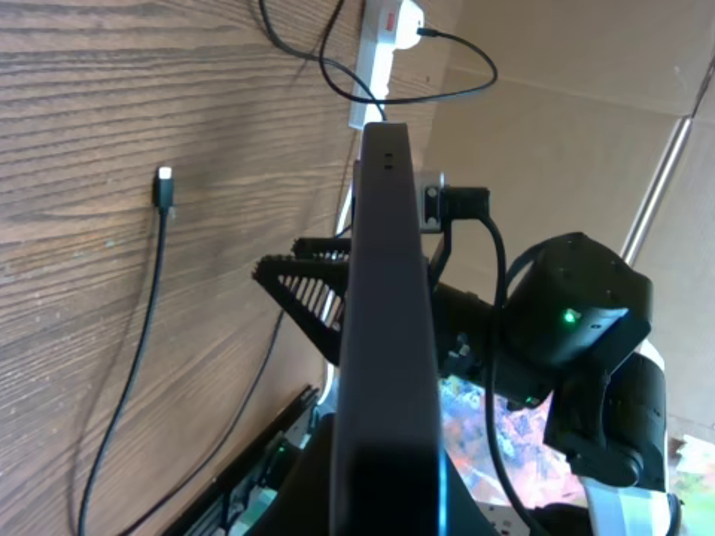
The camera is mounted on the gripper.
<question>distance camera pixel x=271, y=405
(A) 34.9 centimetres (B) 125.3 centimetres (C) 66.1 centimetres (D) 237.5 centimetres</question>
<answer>(C)</answer>
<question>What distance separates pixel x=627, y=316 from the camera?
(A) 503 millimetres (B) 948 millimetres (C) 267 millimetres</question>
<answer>(C)</answer>
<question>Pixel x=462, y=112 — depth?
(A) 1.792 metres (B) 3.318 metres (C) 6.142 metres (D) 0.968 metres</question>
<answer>(D)</answer>
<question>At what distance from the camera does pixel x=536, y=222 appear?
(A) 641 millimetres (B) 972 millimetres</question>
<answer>(B)</answer>
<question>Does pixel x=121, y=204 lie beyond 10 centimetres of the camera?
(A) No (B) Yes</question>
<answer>(B)</answer>
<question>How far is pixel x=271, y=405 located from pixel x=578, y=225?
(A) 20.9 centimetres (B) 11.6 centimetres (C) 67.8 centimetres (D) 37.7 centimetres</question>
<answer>(C)</answer>
